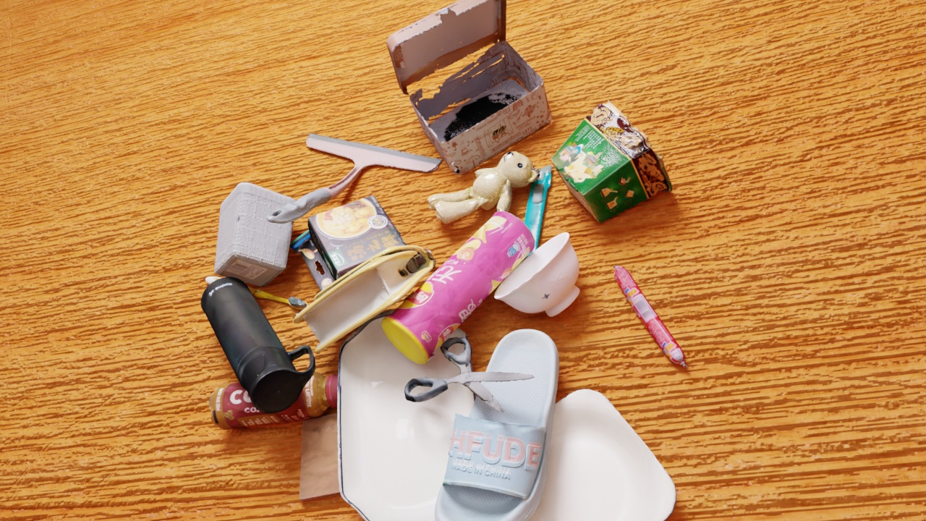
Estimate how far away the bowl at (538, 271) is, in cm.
80.7
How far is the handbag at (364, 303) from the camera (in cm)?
84.4
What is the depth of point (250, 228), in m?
0.904
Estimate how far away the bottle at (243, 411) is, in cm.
83.4
